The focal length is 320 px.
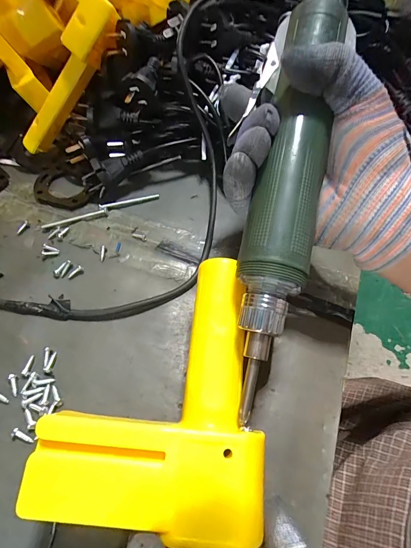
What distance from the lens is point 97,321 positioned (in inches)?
9.32

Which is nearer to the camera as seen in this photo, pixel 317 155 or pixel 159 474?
pixel 159 474

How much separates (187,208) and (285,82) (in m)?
0.147

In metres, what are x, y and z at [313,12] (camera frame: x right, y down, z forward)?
(0.065, -0.159, 0.192)

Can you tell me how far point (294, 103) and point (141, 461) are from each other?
202mm

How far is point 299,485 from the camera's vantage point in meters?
0.192

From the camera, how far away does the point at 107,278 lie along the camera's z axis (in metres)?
0.256

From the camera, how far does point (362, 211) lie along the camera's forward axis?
0.586 ft

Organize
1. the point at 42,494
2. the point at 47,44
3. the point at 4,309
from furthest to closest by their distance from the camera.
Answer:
the point at 47,44 > the point at 4,309 > the point at 42,494

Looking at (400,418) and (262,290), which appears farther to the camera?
(400,418)

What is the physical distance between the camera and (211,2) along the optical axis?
28.8cm

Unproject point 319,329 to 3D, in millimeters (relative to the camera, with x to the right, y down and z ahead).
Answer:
(88, 43, 245)

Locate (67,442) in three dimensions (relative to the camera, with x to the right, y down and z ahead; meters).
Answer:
(-0.065, 0.079, 0.148)

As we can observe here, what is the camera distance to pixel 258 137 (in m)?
0.166

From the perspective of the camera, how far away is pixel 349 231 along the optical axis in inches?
7.26

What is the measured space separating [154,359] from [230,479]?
9.6 centimetres

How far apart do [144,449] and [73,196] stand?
0.232 m

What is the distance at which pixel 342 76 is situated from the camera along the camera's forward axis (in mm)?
164

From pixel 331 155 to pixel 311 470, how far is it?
0.194 meters

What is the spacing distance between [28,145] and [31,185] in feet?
0.130

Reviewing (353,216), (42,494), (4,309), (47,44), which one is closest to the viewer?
(42,494)

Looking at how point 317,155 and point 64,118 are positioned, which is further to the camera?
point 64,118

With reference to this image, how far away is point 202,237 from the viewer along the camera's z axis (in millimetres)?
281
